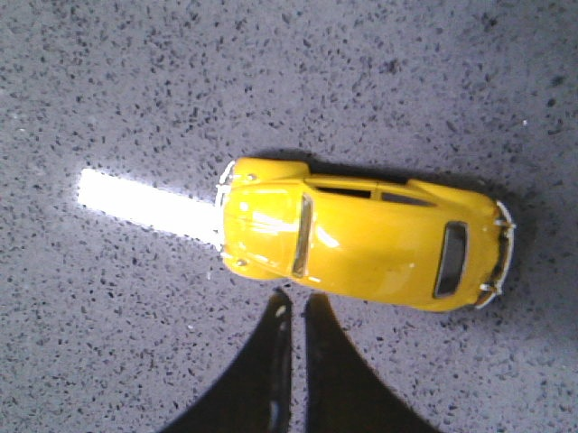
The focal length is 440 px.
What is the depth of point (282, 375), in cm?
8.1
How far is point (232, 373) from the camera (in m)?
0.078
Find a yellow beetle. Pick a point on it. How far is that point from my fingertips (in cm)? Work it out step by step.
Where the fingertips would meet: pixel (295, 327), depth ≈ 11.7 cm
Yellow beetle: pixel (418, 244), depth ≈ 14.5 cm
Forward = object depth − fingertip depth = 14.5 − 11.7 = 2.8 cm
Right of the fingertips ≈ 4.1 cm
Down from the fingertips ≈ -2.0 cm
Total distance = √(forward² + right² + down²) = √(2.8² + 4.1² + (-2.0)²) = 5.4 cm
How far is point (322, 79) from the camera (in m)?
0.176
